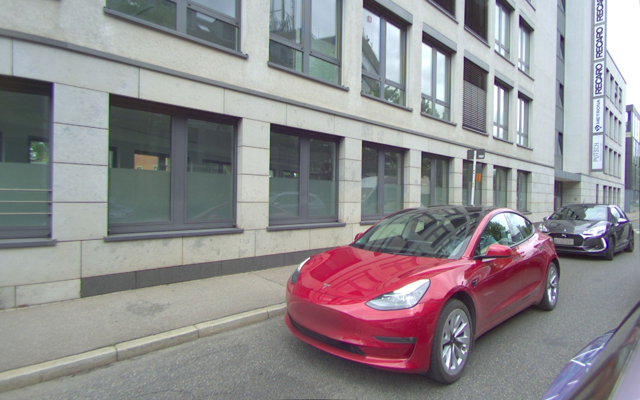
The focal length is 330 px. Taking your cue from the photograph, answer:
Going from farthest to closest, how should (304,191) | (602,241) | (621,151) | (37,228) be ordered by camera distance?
(621,151) > (602,241) > (304,191) > (37,228)

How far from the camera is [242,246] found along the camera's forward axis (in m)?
6.07

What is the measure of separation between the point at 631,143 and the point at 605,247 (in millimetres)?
47549

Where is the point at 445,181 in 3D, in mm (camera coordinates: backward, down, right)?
(-11655, -508, 4581)

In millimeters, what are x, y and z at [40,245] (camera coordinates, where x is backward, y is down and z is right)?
(-4242, 607, -3525)

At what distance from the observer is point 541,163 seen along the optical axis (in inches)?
681

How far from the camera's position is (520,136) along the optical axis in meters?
16.1

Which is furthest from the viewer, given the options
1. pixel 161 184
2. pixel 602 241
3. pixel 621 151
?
pixel 621 151

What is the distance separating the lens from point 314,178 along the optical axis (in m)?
7.51

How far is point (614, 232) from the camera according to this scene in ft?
28.4

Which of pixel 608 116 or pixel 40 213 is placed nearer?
pixel 40 213

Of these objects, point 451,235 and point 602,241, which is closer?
point 451,235

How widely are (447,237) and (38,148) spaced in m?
6.17

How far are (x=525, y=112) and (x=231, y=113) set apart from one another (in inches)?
659

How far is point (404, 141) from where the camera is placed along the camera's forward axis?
368 inches

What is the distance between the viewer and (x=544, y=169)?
17.6 meters

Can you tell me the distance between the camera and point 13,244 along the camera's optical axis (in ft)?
13.4

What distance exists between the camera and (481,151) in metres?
11.1

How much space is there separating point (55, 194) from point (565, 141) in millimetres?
29919

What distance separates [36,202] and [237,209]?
2.88 metres

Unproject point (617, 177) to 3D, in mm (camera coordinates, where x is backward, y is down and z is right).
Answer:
(-32383, -1788, 29565)

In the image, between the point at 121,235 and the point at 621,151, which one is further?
the point at 621,151

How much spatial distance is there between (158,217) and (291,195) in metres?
2.70
